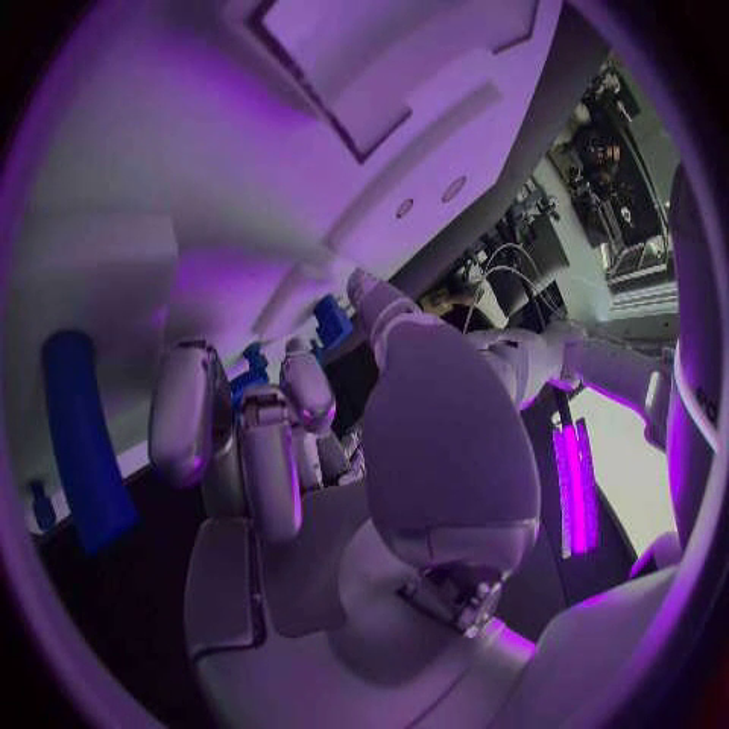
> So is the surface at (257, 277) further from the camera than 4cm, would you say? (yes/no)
yes
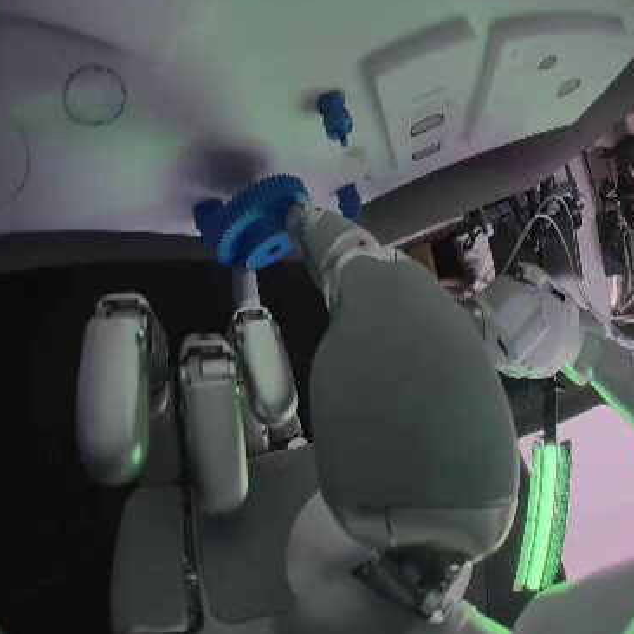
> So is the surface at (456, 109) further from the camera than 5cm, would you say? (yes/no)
yes
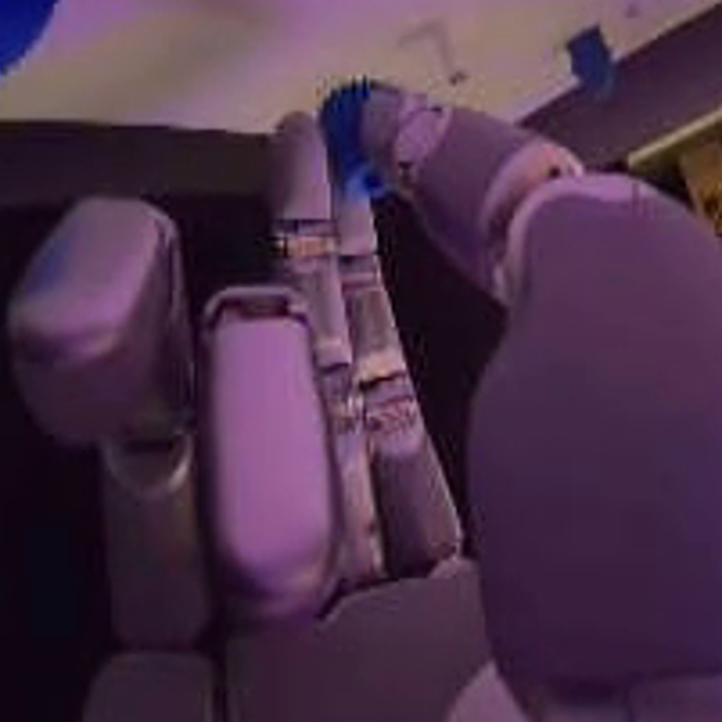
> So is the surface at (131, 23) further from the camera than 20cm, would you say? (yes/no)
no
